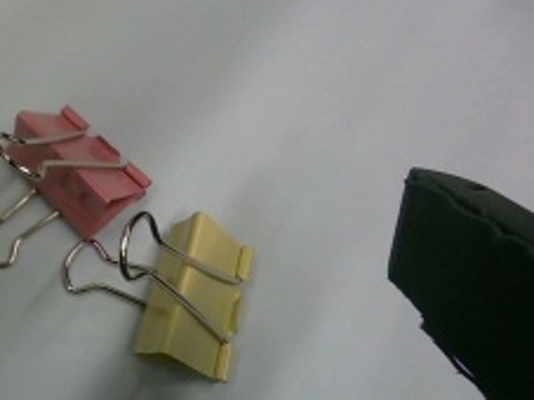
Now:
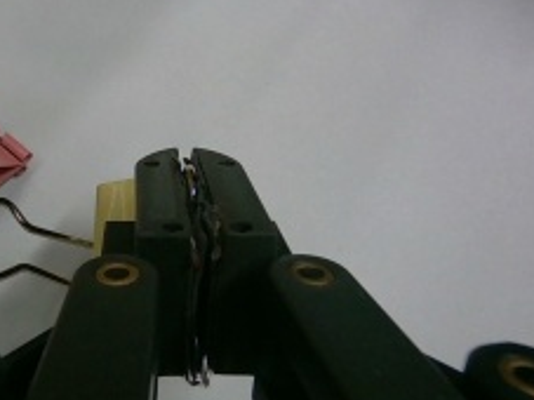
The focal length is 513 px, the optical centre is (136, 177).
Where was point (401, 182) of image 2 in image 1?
hidden
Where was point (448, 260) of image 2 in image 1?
out of view
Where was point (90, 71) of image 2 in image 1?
[198, 99]
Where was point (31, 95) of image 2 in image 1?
[146, 121]
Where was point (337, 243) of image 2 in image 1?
hidden
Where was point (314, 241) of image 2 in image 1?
hidden
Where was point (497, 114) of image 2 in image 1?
out of view
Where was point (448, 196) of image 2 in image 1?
out of view
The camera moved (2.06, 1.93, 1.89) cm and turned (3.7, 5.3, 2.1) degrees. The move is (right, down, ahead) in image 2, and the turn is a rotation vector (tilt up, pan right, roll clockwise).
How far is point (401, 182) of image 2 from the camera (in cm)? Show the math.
Same point in image 1: hidden, so can't triangulate
Depth ≈ 17.1 cm
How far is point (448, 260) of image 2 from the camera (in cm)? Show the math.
Same point in image 1: out of view, so can't triangulate
Depth ≈ 15.9 cm
